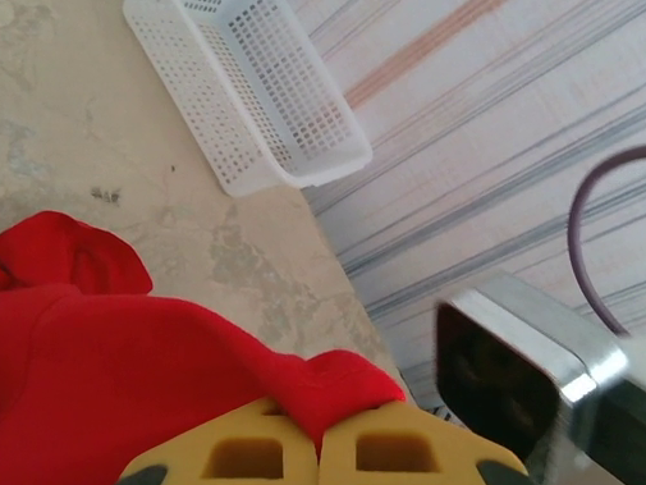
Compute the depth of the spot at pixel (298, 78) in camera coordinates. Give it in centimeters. 73.7
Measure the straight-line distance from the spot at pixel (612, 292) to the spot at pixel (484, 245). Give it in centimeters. 16.6
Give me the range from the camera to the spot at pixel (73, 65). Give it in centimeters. 50.4
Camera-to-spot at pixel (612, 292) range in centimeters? 63.6
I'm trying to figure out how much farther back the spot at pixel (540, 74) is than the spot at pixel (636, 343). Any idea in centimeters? 49.4
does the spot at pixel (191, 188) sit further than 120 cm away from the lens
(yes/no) No
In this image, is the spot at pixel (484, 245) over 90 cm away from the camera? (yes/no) No
